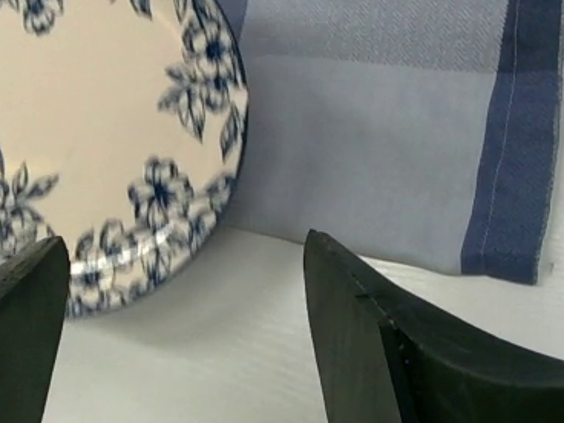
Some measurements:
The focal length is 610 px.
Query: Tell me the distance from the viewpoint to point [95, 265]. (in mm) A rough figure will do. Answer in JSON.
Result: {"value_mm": 312}
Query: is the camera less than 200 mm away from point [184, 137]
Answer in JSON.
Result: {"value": false}
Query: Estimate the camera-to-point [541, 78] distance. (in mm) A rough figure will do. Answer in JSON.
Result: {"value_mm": 306}
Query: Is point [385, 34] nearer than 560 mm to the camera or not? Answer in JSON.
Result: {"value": true}
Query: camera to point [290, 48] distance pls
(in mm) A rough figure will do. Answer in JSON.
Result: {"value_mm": 364}
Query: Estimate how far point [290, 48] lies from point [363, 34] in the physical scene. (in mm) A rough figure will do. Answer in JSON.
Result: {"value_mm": 45}
